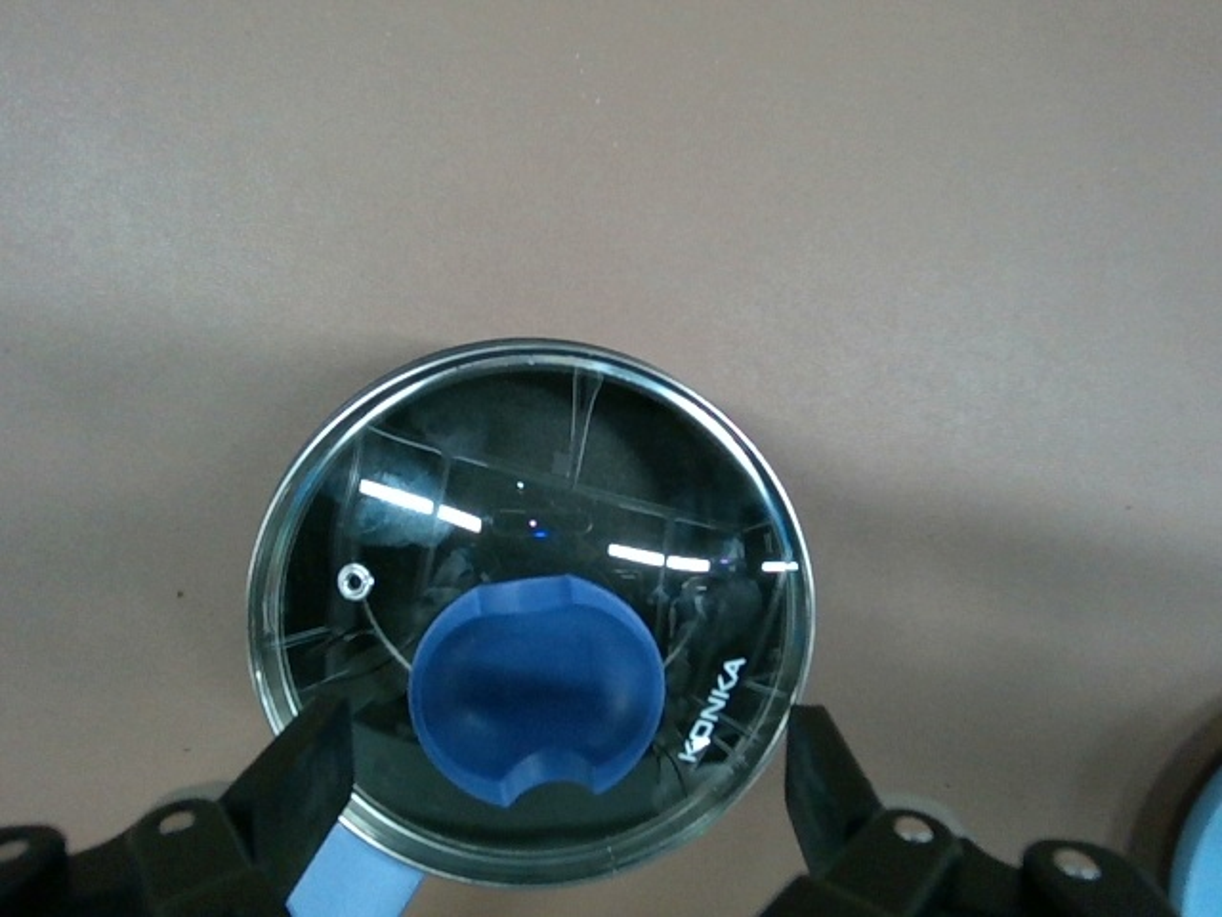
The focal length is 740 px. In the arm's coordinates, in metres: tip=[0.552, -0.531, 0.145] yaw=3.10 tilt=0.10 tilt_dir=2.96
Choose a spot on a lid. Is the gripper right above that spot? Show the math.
Lid: at (527, 553)
Where the gripper would land: (568, 711)
Offset right in the image ≈ -0.011 m
Offset up in the image ≈ 0.025 m
Image right, in the arm's axes = (cos(yaw), sin(yaw)) = (cos(3.10), sin(3.10)) = (-0.999, 0.042)
Image up, in the arm's axes = (-sin(yaw), cos(yaw)) = (-0.042, -0.999)
Move = offset right × image right + offset up × image up = -0.011 × (-0.999, 0.042) + 0.025 × (-0.042, -0.999) = (0.010, -0.025) m
Target = tip + move = (0.552, -0.531) + (0.010, -0.025) = (0.562, -0.556) m
Length of the move = √(0.010² + (-0.025)²) = 0.027 m
Lined up (within 0.02 m)? 0.027 ≥ 0.02, so no
